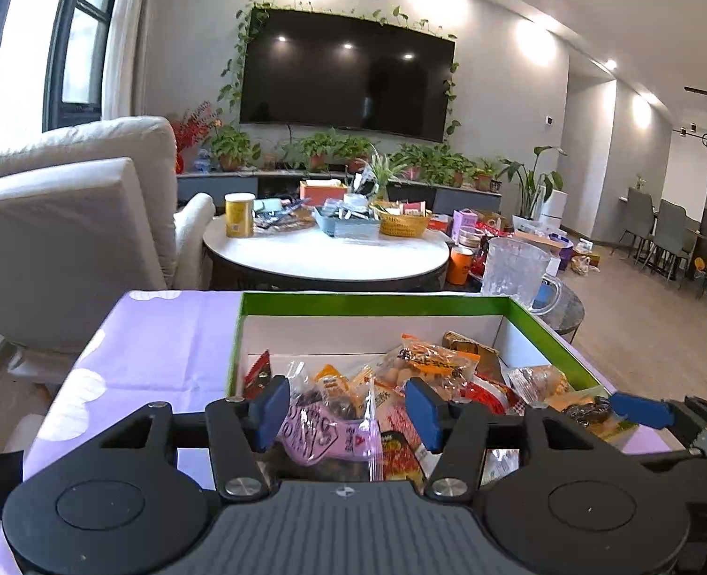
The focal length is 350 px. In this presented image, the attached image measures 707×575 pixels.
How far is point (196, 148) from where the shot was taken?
2.135 m

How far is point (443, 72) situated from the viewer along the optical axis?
7.734 ft

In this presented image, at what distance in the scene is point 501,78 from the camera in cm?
250.4

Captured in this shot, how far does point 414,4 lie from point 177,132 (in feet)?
6.649

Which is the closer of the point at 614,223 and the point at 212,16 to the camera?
the point at 212,16

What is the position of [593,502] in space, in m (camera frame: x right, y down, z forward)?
(0.046, 0.040, 0.046)

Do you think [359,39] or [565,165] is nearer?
[359,39]

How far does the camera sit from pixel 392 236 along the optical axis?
3.571 feet

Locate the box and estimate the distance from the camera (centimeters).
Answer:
[373,303], 32.0 centimeters

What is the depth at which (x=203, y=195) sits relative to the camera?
99.9 centimetres

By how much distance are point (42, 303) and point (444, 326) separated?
2.468 feet

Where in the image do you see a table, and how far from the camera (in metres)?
[157,344], 0.312 metres

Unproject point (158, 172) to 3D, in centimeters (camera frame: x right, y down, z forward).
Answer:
(-34.2, -20.8, 53.1)

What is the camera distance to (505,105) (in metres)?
2.622

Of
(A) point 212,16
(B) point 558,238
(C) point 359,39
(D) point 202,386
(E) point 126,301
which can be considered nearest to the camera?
(D) point 202,386

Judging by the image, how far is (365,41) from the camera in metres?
2.120

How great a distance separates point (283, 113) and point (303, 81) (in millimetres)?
276

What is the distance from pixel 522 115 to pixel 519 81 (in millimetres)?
331

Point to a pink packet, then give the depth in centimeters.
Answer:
(319,433), 18.5 centimeters

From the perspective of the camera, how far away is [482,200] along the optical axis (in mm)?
2757
